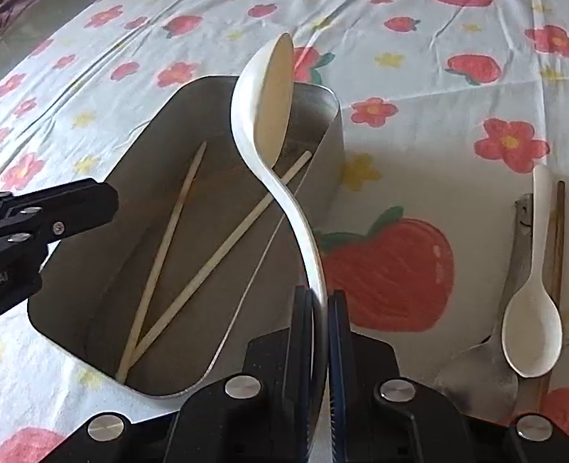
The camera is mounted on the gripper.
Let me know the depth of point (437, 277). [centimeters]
23.5 centimeters
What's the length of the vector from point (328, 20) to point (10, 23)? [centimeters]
72.8 centimeters
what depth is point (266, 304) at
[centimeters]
20.3 centimeters
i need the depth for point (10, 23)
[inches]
28.2 inches
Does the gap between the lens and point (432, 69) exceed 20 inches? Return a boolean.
False
